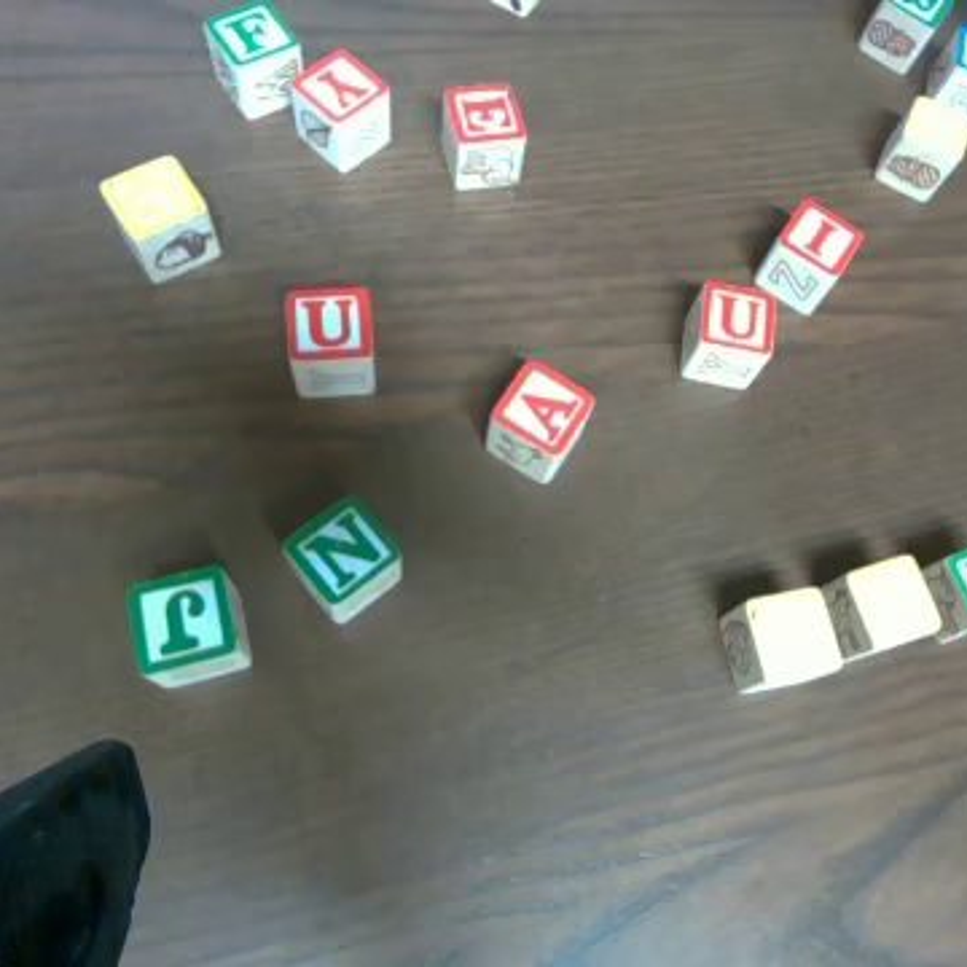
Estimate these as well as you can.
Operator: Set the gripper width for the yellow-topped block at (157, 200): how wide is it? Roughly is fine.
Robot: 3 centimeters
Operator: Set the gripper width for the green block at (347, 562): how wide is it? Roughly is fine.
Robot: 3 centimeters
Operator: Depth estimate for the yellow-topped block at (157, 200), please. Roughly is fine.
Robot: 32 centimeters
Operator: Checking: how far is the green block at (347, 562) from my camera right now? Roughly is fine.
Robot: 29 centimeters
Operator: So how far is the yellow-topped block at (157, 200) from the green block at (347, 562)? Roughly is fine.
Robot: 16 centimeters
